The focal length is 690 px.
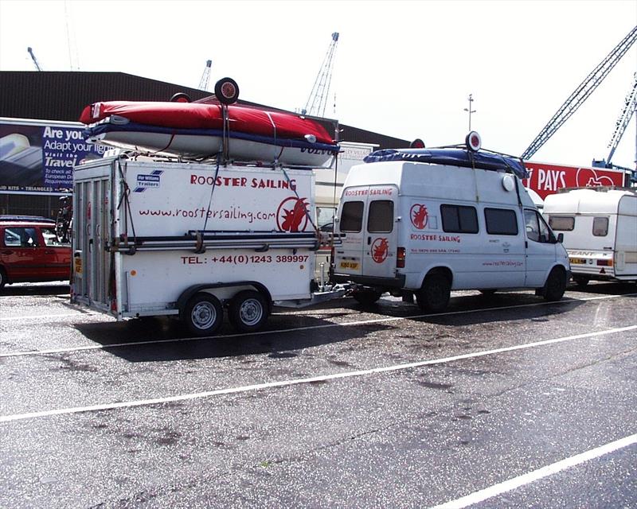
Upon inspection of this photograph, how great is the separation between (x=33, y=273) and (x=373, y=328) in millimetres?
8238

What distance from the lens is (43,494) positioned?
4.37 metres

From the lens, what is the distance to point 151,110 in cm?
930

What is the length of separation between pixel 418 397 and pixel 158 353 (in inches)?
139

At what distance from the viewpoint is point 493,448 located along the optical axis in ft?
17.8

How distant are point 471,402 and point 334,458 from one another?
214cm

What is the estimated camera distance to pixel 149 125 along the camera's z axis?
929 centimetres

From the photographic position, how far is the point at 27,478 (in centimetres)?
461

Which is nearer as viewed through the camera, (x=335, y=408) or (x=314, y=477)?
(x=314, y=477)

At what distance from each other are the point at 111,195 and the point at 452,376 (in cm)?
497

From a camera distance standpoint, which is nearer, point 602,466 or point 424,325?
point 602,466

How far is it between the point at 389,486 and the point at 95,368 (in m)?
4.37

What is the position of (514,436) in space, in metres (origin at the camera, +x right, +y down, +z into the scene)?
(1.63, 1.51, 5.74)

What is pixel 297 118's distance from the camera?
10.7 m

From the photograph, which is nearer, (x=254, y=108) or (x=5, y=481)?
(x=5, y=481)

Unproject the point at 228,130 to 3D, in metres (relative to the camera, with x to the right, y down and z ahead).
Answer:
(-1.28, -1.75, 9.76)

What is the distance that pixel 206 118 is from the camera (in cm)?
962

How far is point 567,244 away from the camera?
18281 millimetres

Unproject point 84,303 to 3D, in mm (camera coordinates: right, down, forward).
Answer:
(-3419, 716, 10117)

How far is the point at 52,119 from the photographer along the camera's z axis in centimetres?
3247

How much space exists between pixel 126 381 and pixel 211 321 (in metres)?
2.68

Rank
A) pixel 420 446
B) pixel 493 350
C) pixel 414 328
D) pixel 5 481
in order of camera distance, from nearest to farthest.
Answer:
pixel 5 481 < pixel 420 446 < pixel 493 350 < pixel 414 328

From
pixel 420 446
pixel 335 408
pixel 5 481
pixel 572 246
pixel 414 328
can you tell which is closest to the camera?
pixel 5 481
